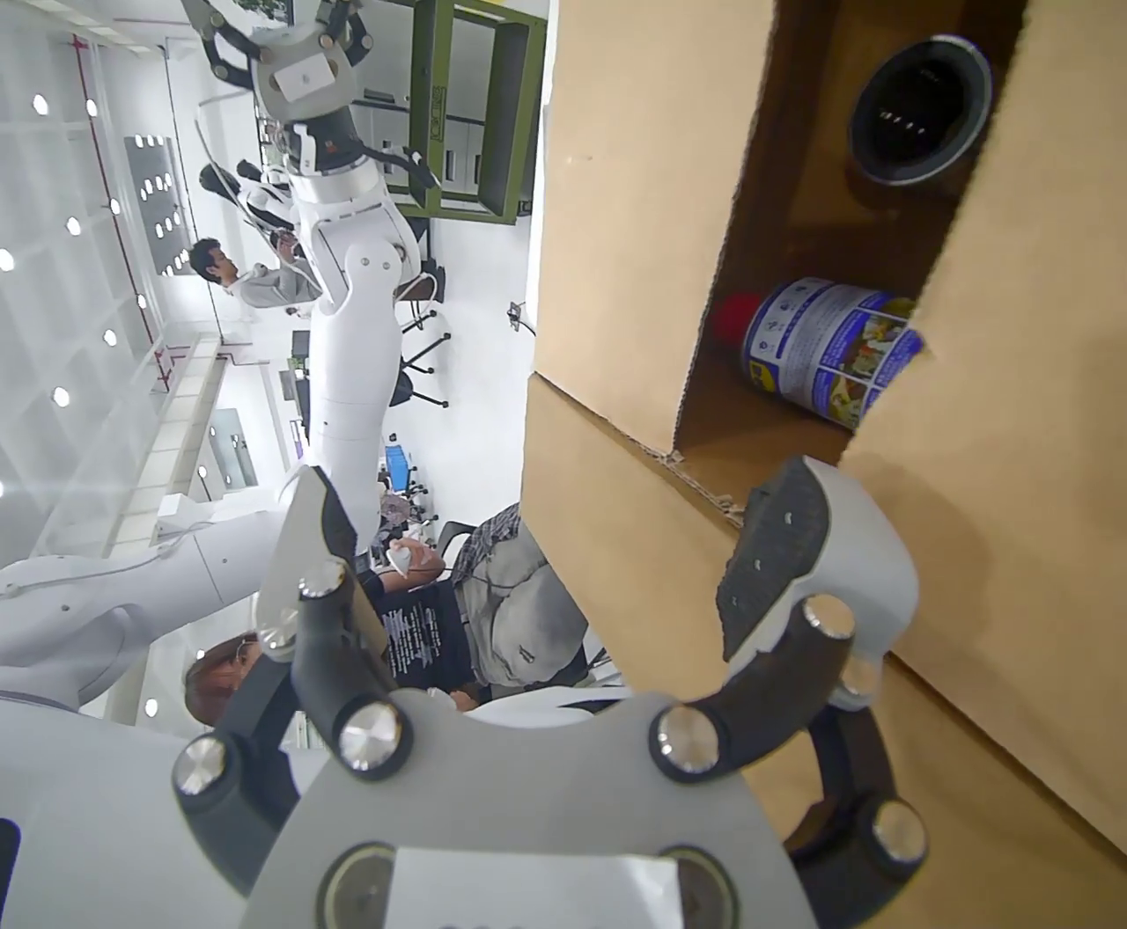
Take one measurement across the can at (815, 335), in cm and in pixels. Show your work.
Real size ~ 6.1 cm
Endpoints: (787, 399), (838, 284)
Size in pixels = sqrt((838 - 787)**2 + (399 - 284)**2) = 126 px
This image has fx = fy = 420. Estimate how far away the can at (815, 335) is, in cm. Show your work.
Depth = focal length * real size / size in pixels = 420 * 6.1 / 126 = 20.3 cm
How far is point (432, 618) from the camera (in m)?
1.09
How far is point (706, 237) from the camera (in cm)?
13.7
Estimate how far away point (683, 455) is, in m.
0.19
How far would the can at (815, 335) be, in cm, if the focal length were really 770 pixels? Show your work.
Depth = focal length * real size / size in pixels = 770 * 6.1 / 126 = 37.3 cm
